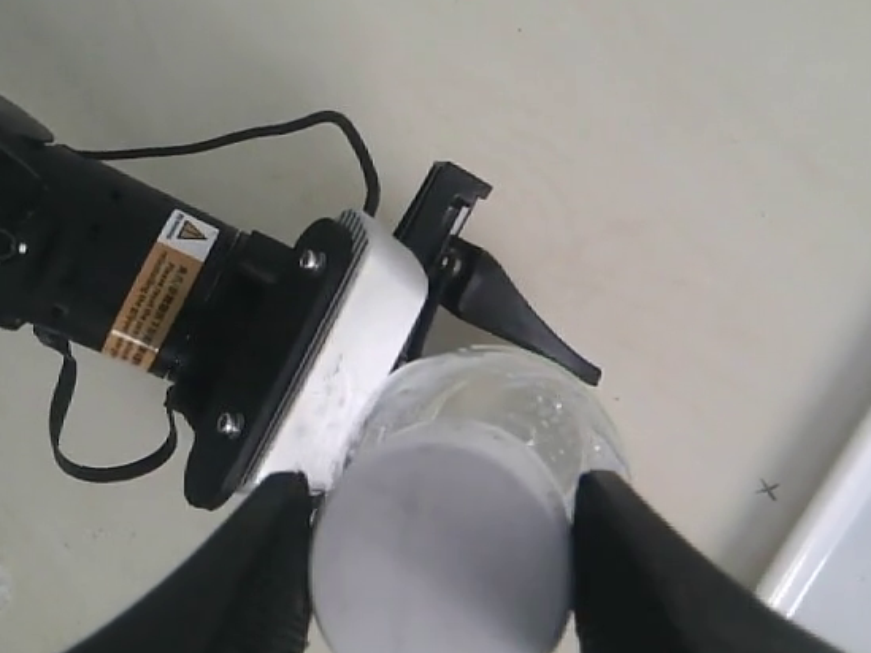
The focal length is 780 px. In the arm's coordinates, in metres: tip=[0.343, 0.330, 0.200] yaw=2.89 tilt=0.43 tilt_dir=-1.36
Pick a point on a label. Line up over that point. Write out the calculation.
Label: pixel (172, 268)
Spot straight below the gripper: (445, 532)
Offset right in the picture ≈ -0.106 m
Offset up in the picture ≈ 0.049 m
Picture right, in the arm's axes = (cos(yaw), sin(yaw)) = (cos(2.89), sin(2.89)) = (-0.969, 0.249)
Picture up, in the arm's axes = (-sin(yaw), cos(yaw)) = (-0.249, -0.969)
Move = offset right * picture right + offset up * picture up = -0.106 * (-0.969, 0.249) + 0.049 * (-0.249, -0.969) = (0.091, -0.074) m
Target = tip + move = (0.343, 0.330) + (0.091, -0.074) = (0.434, 0.256) m
Length of the move = sqrt(0.091^2 + (-0.074)^2) = 0.117 m
Lined up before moving (within 0.02 m)? 0.117 >= 0.02, so no
